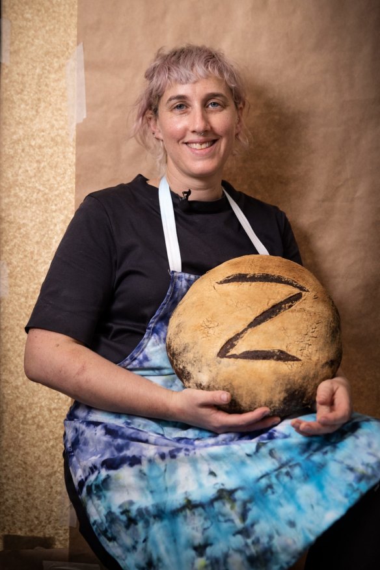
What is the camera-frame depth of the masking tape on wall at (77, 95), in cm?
177.8
